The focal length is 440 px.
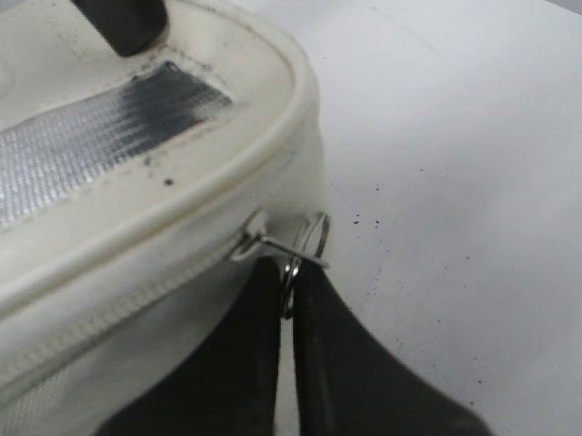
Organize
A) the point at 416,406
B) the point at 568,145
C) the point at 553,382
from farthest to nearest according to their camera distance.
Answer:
1. the point at 568,145
2. the point at 553,382
3. the point at 416,406

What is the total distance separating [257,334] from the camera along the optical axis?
0.268ft

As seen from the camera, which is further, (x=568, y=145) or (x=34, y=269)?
(x=568, y=145)

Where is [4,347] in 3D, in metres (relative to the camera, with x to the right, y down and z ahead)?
(-0.044, 0.022, 0.069)

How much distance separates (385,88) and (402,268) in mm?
127

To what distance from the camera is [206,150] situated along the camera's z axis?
0.256ft

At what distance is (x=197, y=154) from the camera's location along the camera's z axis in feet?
0.26

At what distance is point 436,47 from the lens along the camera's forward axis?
29.8cm

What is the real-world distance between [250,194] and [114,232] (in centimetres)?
2.3

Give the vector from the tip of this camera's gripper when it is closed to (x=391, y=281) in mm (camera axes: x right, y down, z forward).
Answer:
(47, 12, 89)

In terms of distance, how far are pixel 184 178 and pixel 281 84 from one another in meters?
0.03

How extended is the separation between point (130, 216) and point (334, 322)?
4.2 centimetres

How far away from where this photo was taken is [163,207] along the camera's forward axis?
7.2cm

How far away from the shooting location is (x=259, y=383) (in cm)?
6.7

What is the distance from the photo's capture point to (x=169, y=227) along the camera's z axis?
7.3 cm

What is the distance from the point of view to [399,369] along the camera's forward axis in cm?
7.1

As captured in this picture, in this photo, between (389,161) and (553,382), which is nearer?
(553,382)

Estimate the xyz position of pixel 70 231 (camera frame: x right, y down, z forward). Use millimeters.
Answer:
(-36, 5, 72)

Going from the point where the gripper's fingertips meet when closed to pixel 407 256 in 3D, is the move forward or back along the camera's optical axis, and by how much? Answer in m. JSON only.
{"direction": "forward", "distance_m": 0.095}

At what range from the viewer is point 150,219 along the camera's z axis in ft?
0.23

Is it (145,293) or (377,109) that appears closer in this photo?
(145,293)

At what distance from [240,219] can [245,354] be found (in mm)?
23

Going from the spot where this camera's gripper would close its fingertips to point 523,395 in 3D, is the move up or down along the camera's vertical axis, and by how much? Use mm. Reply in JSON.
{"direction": "down", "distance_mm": 50}

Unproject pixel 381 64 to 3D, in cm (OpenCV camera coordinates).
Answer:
(5.9, -9.2, 30.0)

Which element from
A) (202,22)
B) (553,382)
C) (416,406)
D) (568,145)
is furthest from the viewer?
(568,145)

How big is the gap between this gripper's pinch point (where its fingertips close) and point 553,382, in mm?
126
